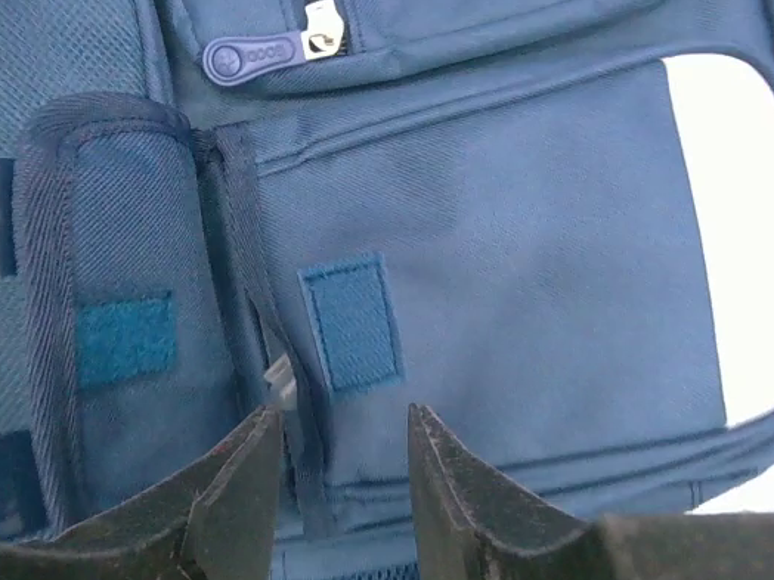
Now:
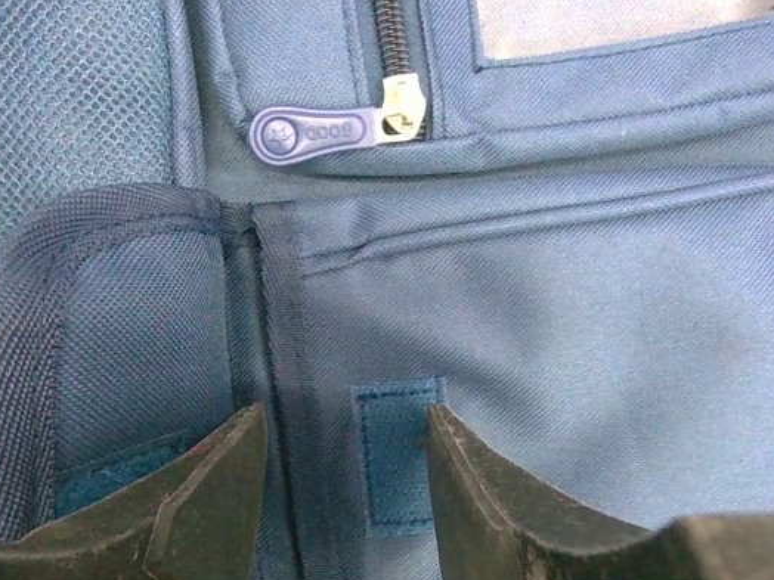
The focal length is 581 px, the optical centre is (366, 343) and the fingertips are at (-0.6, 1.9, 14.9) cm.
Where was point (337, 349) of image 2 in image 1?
[290, 236]
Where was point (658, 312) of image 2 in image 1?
[554, 176]
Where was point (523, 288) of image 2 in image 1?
[442, 167]
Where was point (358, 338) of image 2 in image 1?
[306, 226]
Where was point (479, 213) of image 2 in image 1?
[398, 111]
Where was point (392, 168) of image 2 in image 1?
[323, 83]
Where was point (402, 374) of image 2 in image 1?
[345, 252]
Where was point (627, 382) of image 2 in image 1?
[535, 239]
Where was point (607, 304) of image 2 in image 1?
[512, 173]
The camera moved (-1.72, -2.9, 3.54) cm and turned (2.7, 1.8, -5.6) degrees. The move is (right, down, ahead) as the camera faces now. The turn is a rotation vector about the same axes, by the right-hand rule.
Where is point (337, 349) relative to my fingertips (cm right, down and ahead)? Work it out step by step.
Match in image 1: (290, 236)
Lens distortion: small
Without the rotation = (290, 236) rotated by (-2.7, -1.8, 5.6) degrees = (282, 256)
Shift in y = 256 - 349 = -93 px
Pixels from centre = 256 - 343 = -87 px
Depth = (focal length * move down - pixels from centre * move ahead) / shift = (581 * (-2.9) - (-87) * 3.54) / (-93) = (-1684.9 - (-307.98)) / (-93) = -1376.92 / (-93) = 14.8 cm
Right of the camera = (x - centre x) * depth / focal length = (337 - 366) * 14.8 / 581 = -0.7 cm
Down from the camera = (y - centre y) * depth / focal length = (349 - 343) * 14.8 / 581 = 0.2 cm
Offset = (right, down, depth) - fingertips = (-0.7, 0.2, 14.8) - (-0.6, 1.9, 14.9) = (-0.1, -1.7, -0.1) cm
Between the fingers? maybe
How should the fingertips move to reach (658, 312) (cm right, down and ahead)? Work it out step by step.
Match in image 1: (554, 176)
Lens distortion: small
Without the rotation = (554, 176) rotated by (-2.7, -1.8, 5.6) degrees = (546, 224)
Shift in x = 546 - 658 = -112 px
Pixels from centre = 546 - 366 = 180 px
Depth = (focal length * move right - pixels from centre * move ahead) / shift = (581 * (-1.72) - 180 * 3.54) / (-112) = (-999.32 - 637.2) / (-112) = -1636.52 / (-112) = 14.6 cm
Right of the camera = (x - centre x) * depth / focal length = (658 - 366) * 14.6 / 581 = 7.3 cm
Down from the camera = (y - centre y) * depth / focal length = (312 - 343) * 14.6 / 581 = -0.8 cm
Offset = (right, down, depth) - fingertips = (7.3, -0.8, 14.6) - (-0.6, 1.9, 14.9) = (7.9, -2.7, -0.3) cm
Between the fingers? no
